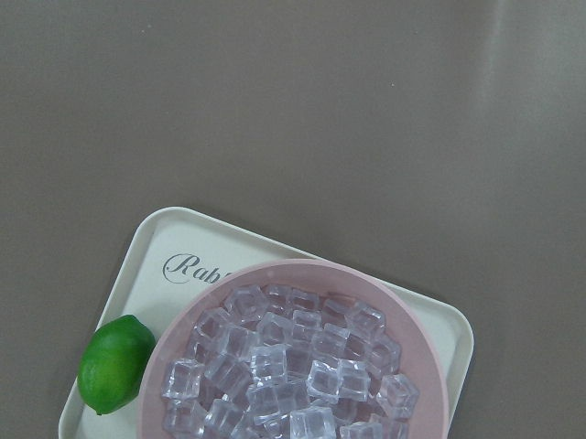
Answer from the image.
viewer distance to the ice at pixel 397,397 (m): 0.309
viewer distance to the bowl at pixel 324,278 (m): 0.308
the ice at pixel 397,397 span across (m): 0.027
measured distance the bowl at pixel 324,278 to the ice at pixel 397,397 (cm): 10.2
